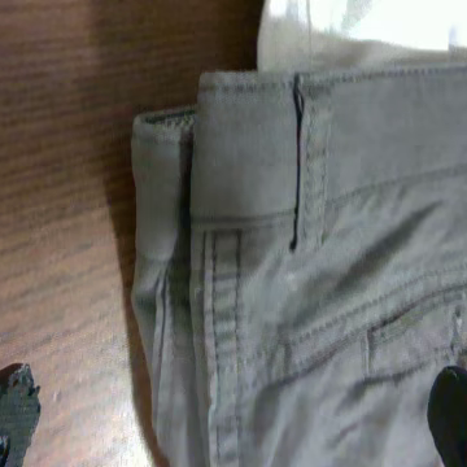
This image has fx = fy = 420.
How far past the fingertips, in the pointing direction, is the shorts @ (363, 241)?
6.0 cm
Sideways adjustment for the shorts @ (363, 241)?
4.5 cm right
